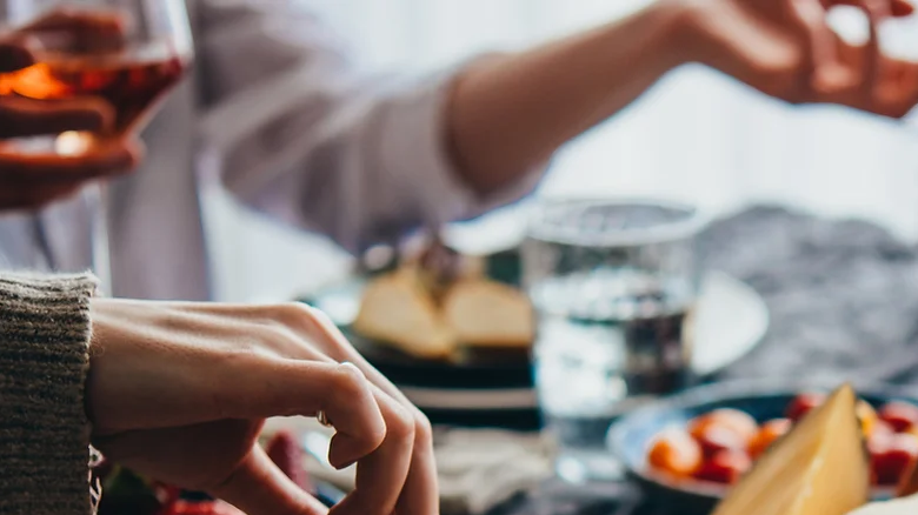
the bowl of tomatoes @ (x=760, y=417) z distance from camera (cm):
116.8
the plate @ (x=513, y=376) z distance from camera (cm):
118.6
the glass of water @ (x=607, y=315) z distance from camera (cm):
113.6
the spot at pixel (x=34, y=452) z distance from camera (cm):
82.4
